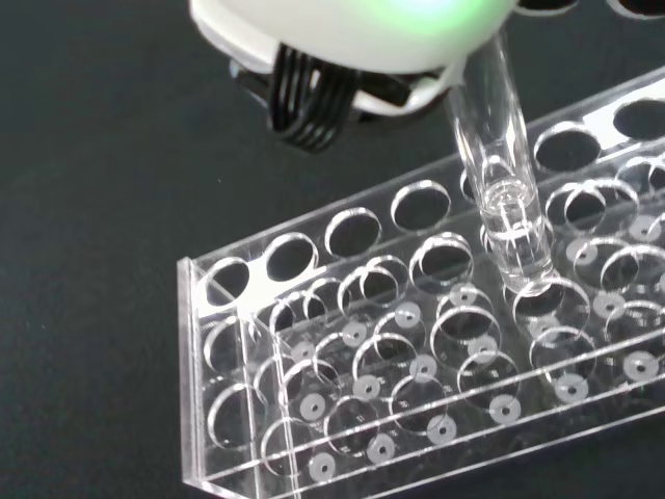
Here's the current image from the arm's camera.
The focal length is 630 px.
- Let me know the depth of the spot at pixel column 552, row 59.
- 12.0 inches
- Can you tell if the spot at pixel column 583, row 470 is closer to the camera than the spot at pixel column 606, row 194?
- yes
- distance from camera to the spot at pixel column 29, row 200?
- 16.1 inches
